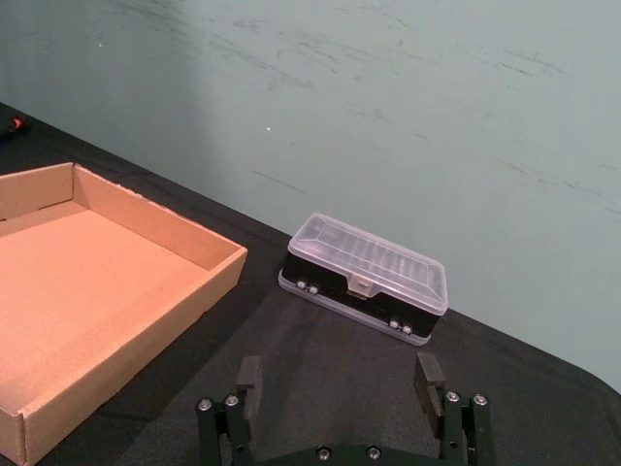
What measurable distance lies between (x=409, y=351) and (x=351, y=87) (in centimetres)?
45.7

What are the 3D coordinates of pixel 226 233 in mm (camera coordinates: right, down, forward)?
(-92, 0, 425)

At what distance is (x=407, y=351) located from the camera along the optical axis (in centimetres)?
34.5

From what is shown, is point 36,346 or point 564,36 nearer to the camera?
point 36,346

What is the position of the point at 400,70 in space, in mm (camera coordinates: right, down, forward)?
(144, -259, 604)

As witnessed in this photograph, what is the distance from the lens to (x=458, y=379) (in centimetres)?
33.5

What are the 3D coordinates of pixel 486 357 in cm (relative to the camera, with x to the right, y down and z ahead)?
(17.5, 12.3, 37.6)

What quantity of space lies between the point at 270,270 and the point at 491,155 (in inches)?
16.59

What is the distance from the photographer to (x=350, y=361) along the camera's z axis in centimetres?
31.5

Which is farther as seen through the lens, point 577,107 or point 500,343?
point 577,107

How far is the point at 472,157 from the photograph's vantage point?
0.61m

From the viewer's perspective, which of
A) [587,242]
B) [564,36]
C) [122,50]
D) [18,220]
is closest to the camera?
[18,220]

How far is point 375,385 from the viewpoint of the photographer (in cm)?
30.1

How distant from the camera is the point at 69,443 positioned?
7.79 inches

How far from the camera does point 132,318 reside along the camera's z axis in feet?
0.91

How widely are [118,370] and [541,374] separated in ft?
1.26

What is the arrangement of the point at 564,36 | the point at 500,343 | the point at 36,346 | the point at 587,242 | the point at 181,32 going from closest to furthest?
the point at 36,346, the point at 500,343, the point at 564,36, the point at 587,242, the point at 181,32

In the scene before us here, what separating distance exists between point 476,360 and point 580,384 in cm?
12.3

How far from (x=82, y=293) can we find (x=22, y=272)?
0.05 m

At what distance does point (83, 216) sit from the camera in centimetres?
36.7

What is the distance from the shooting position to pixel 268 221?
785mm

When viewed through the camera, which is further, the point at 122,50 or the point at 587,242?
the point at 122,50

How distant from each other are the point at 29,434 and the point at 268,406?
13.2 centimetres
